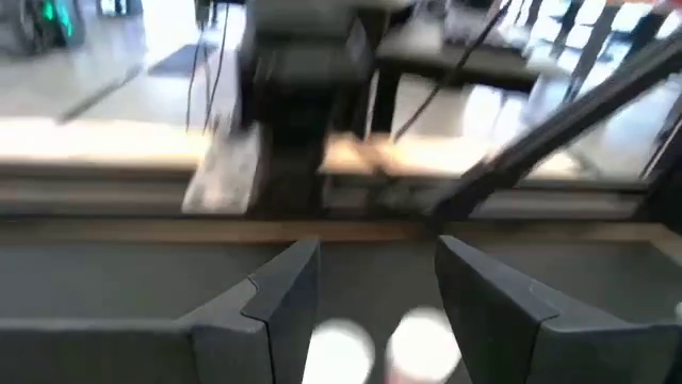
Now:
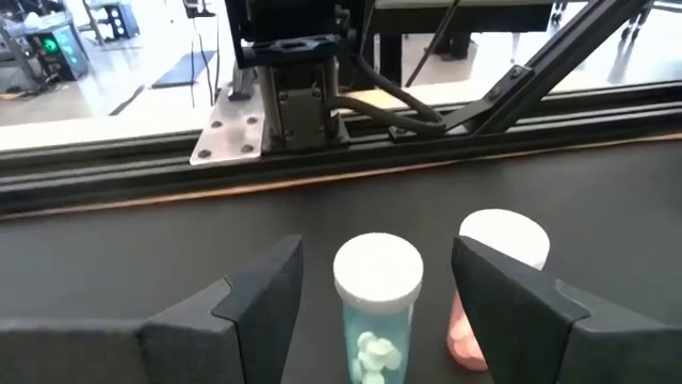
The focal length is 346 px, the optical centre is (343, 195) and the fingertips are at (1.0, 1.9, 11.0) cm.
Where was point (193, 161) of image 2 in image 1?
[184, 208]
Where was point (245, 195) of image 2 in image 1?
[227, 247]
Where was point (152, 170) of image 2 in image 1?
[144, 205]
